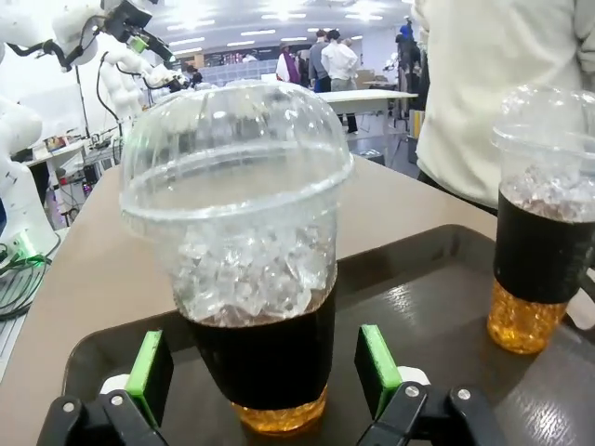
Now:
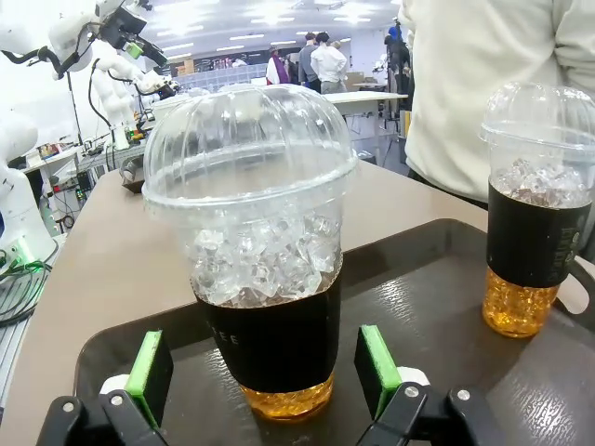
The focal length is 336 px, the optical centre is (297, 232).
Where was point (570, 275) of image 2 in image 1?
[581, 290]
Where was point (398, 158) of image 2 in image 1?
[406, 158]
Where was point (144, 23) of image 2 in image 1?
[149, 17]
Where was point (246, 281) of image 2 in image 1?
[229, 297]
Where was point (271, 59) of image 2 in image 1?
[281, 56]
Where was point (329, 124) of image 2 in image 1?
[322, 127]
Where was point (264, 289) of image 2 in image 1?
[248, 307]
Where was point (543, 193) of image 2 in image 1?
[557, 205]
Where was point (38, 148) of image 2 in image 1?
[45, 140]
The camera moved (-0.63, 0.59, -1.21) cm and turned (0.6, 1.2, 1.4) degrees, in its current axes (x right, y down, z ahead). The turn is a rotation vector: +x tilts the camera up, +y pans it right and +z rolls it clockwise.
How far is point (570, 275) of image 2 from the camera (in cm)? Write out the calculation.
Same point in image 1: (581, 290)
Lens distortion: too large to triangulate
Depth ≈ 23.9 cm
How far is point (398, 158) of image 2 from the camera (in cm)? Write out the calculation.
Same point in image 1: (406, 158)
Lens distortion: small
Without the rotation = (406, 158) rotated by (-0.6, -1.2, -1.4) degrees = (396, 160)
Disparity in x = 396 - 398 = -2 px, too small to triangulate
Depth ≈ 390.2 cm
